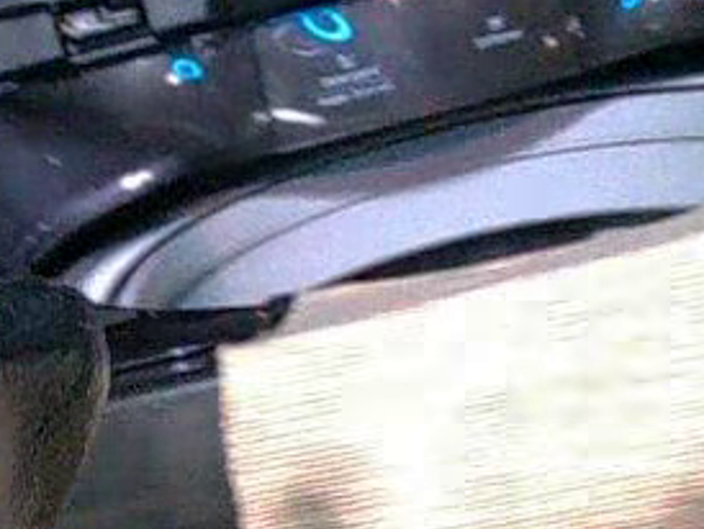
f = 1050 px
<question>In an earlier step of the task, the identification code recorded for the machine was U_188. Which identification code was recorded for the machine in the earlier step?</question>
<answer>The code was U_188.</answer>
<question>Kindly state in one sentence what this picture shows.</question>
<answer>The picture shows a pale, finely lined object in front of a dark machine with a curved silver-grey section and illuminated blue markings.</answer>
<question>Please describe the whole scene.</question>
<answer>The view is a blurry, tilted close-up of a dark appliance-like surface with glowing blue marks along its top and a broad, curved silver-grey band beneath them. A bright, cream-coloured object with fine horizontal lines fills the lower right. A dark, rounded form with a brownish lower part is at the lower left edge.</answer>
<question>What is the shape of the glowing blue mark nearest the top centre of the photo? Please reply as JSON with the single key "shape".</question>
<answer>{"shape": "partial ring"}</answer>
<question>Pick the farther one: the panel at <368, 44> or the spot at pixel <540, 512>.</question>
<answer>The panel at <368, 44>.</answer>
